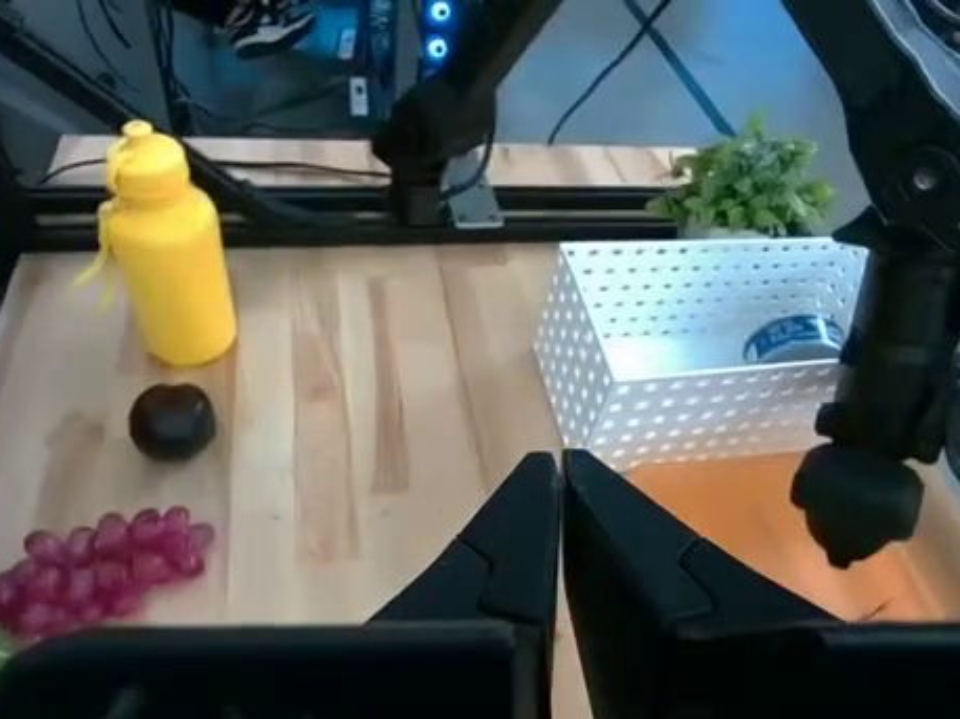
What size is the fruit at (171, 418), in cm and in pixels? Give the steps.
Actual size ≈ 5.1 cm
Endpoints: (171, 386), (171, 460)
Size in pixels = 460 - 386 = 74 px
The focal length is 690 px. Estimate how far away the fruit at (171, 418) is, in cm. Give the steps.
Distance = focal length × actual size / size in pixels = 690 × 5.1 / 74 = 47.6 cm
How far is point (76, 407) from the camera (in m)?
0.512
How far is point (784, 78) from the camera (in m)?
3.153
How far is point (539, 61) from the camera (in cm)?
286.3
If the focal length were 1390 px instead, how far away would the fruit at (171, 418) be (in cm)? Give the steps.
Distance = focal length × actual size / size in pixels = 1390 × 5.1 / 74 = 95.8 cm
